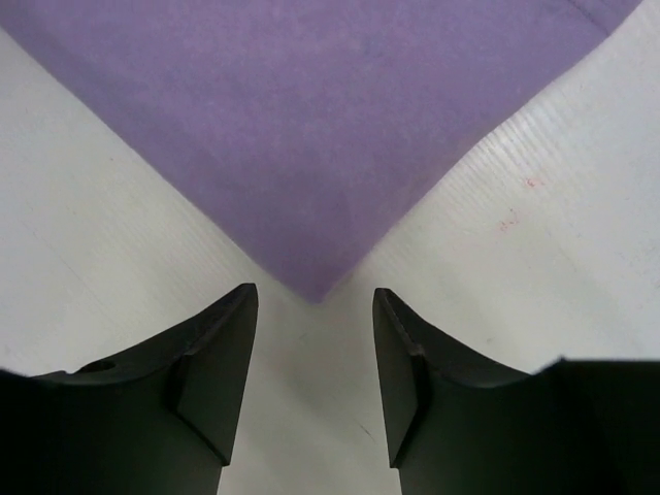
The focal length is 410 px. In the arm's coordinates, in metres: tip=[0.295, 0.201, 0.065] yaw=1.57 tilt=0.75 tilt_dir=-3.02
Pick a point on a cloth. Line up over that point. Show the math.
Cloth: at (303, 119)
Spot straight below the gripper: (329, 272)
Offset right in the image ≈ -0.012 m
Offset up in the image ≈ 0.072 m
Image right, in the arm's axes = (cos(yaw), sin(yaw)) = (cos(1.57), sin(1.57)) = (0.001, 1.000)
Image up, in the arm's axes = (-sin(yaw), cos(yaw)) = (-1.000, 0.001)
Move = offset right × image right + offset up × image up = -0.012 × (0.001, 1.000) + 0.072 × (-1.000, 0.001) = (-0.072, -0.012) m
Goal = tip + move = (0.295, 0.201) + (-0.072, -0.012) = (0.223, 0.189) m
Length of the move = √((-0.072)² + (-0.012)²) = 0.073 m
Lined up already (within 0.02 m)? 0.073 ≥ 0.02, so no
